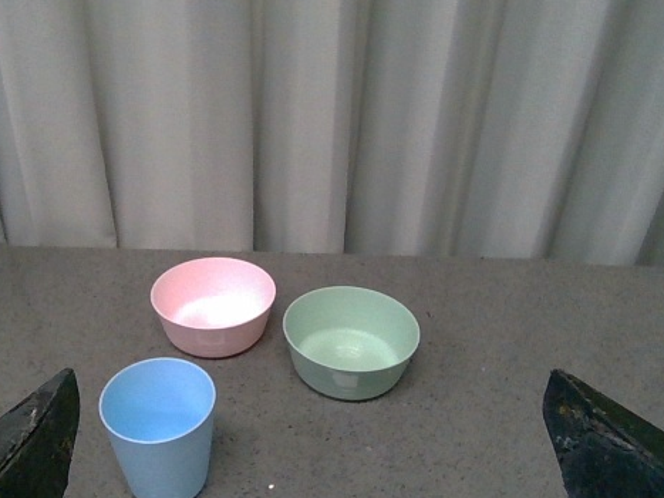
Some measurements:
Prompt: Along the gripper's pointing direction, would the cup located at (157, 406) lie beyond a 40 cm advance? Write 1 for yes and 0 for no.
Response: 0

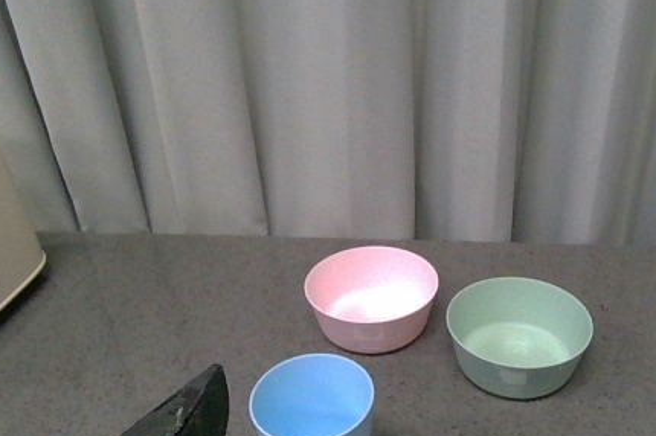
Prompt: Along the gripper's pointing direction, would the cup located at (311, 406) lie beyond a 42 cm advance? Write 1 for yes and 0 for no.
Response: 0

